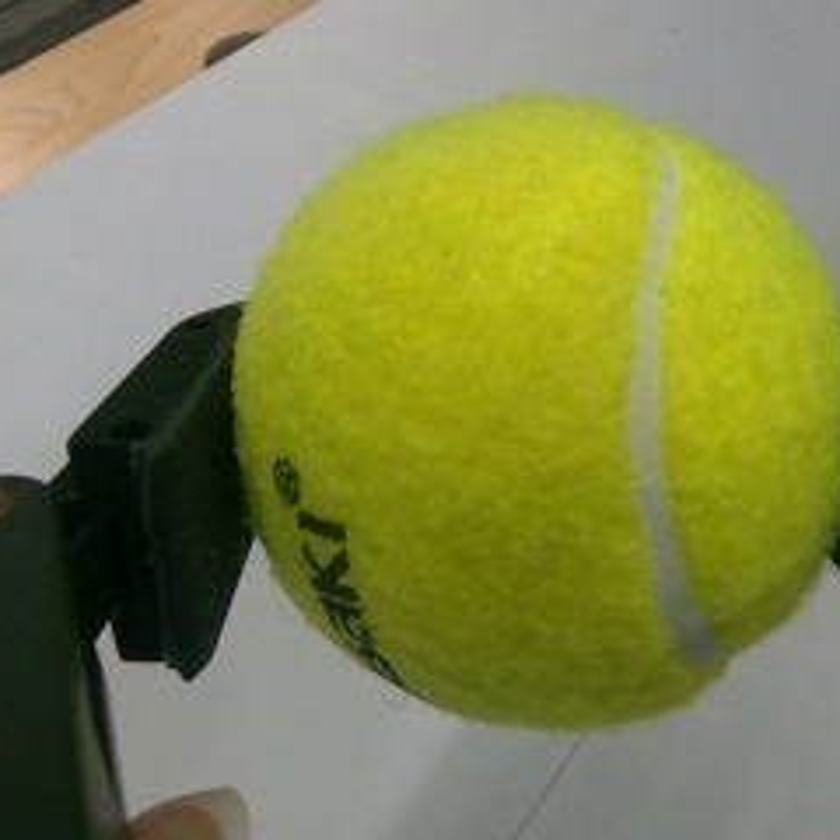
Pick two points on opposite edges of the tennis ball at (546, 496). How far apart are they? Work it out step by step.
True size ≈ 5.1 cm
Endpoints: (546, 99), (546, 726)
Size in the image = 726 − 99 = 627 px
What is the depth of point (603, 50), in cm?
37.7
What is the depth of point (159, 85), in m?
0.39
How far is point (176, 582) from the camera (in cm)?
7.5
